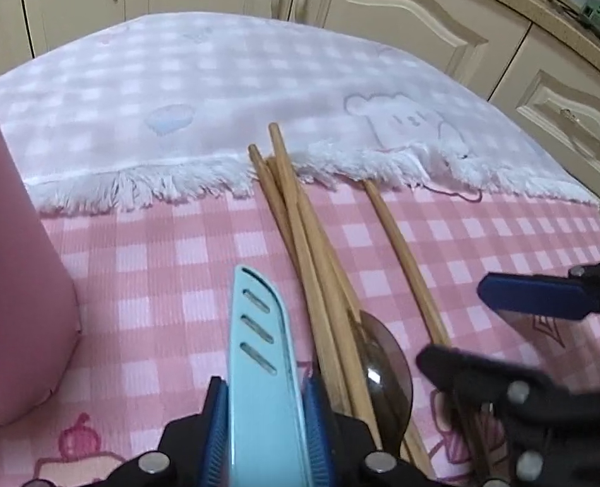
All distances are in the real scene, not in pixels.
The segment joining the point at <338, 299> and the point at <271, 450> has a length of 6.1 cm.
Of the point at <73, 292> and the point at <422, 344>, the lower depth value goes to the point at <73, 292>.
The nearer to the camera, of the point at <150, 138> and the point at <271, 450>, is the point at <271, 450>.
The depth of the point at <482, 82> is 62.6 cm.
